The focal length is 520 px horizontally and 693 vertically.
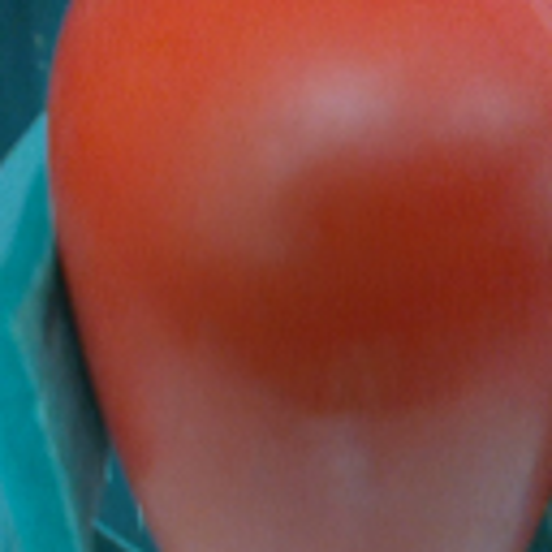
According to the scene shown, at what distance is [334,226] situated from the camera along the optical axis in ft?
0.135
